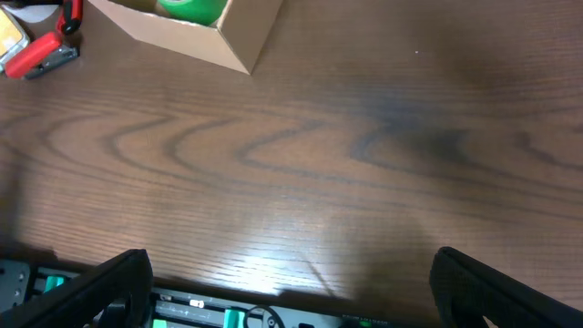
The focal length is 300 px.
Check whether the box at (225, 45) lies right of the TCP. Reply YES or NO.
NO
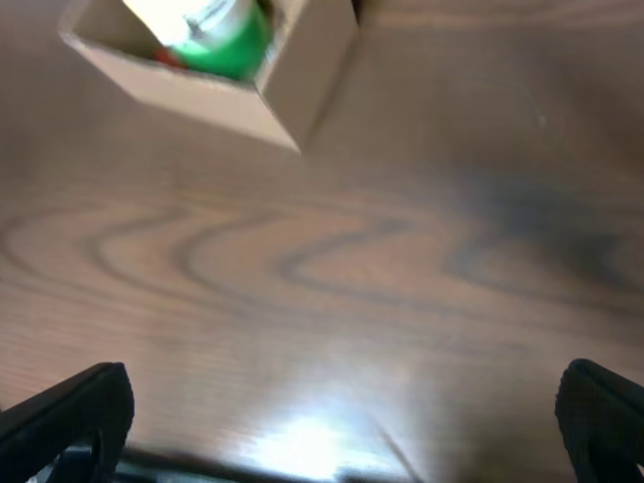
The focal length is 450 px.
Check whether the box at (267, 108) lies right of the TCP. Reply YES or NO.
NO
